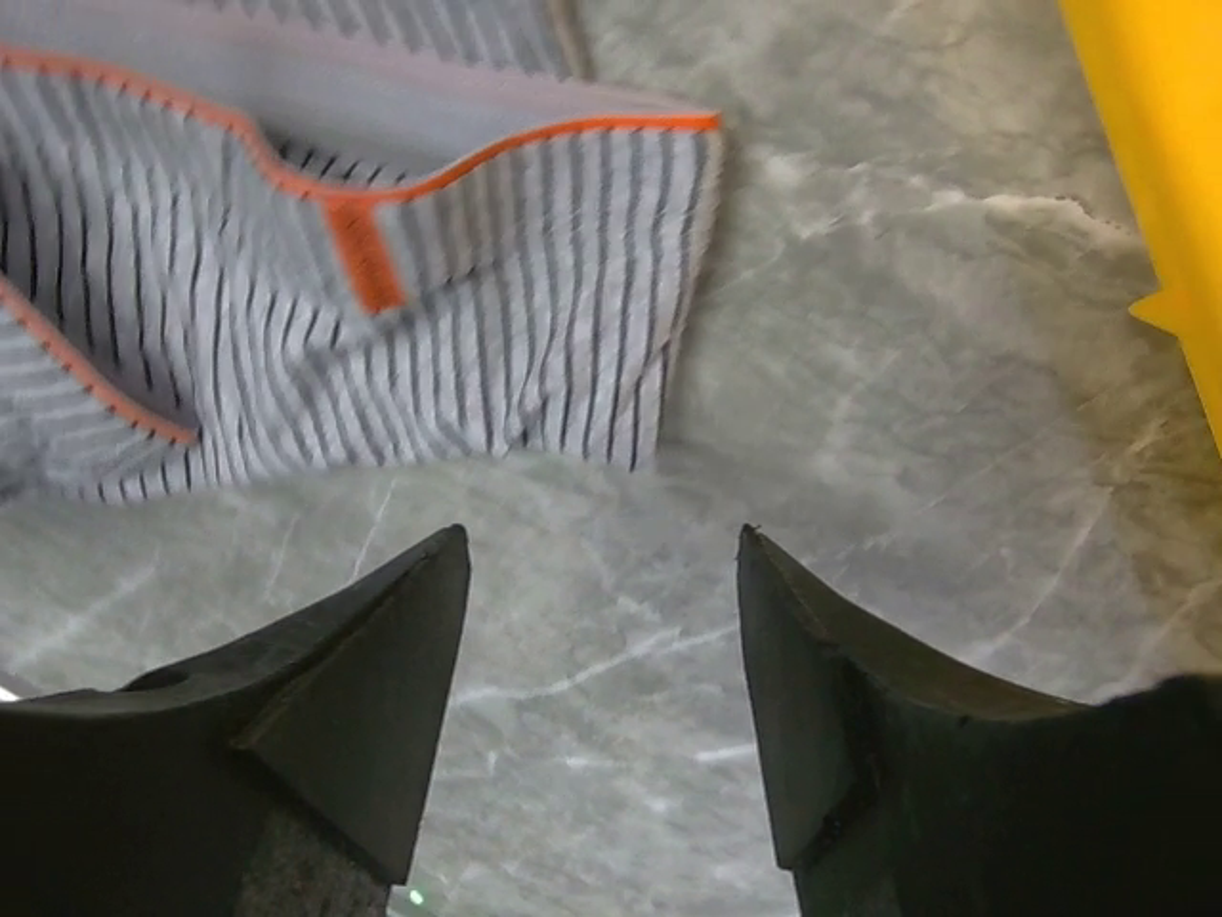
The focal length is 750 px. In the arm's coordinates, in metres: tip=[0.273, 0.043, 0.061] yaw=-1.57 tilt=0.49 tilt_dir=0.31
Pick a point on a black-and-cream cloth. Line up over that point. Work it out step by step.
Black-and-cream cloth: at (316, 234)
Going straight down, the gripper lands at: (639, 448)
Offset right in the picture ≈ -0.061 m
Offset up in the picture ≈ 0.058 m
Picture right, in the arm's axes = (cos(yaw), sin(yaw)) = (cos(-1.57), sin(-1.57)) = (0.001, -1.000)
Picture up, in the arm's axes = (-sin(yaw), cos(yaw)) = (1.000, 0.001)
Move = offset right · picture right + offset up · picture up = -0.061 · (0.001, -1.000) + 0.058 · (1.000, 0.001) = (0.058, 0.061) m
Target = tip + move = (0.273, 0.043) + (0.058, 0.061) = (0.331, 0.104) m
Distance to move = √(0.058² + 0.061²) = 0.084 m
Lined up to begin with (within 0.02 m)? 0.084 ≥ 0.02, so no
